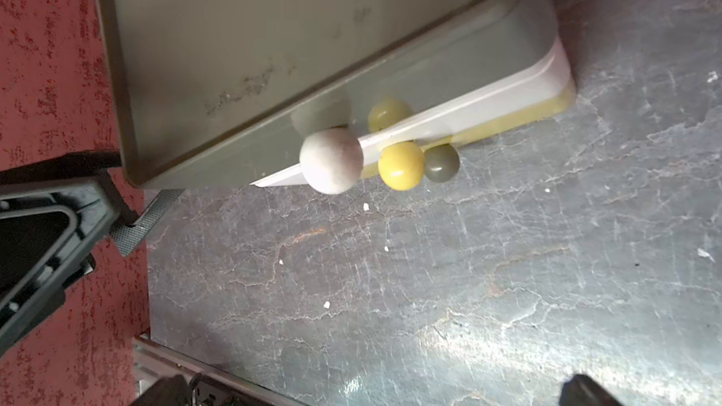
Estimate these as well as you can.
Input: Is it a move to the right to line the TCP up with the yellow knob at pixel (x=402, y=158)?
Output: yes
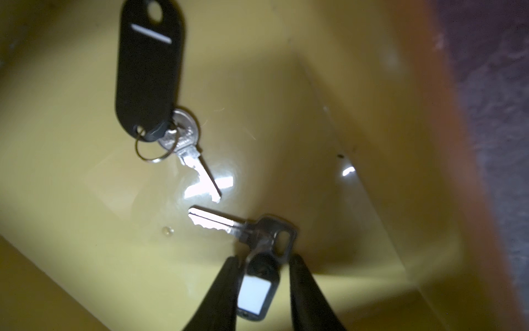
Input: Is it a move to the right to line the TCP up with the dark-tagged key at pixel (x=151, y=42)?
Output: no
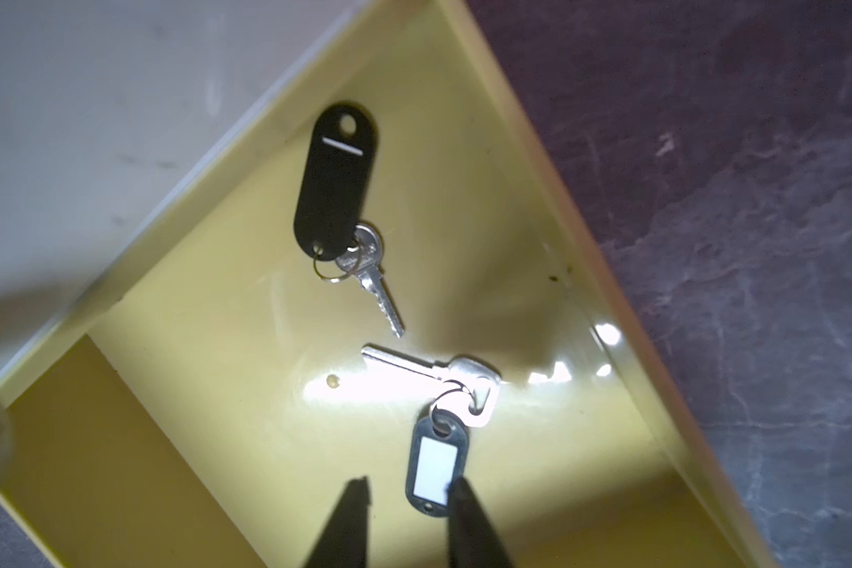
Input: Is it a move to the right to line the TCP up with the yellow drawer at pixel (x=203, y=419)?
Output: no
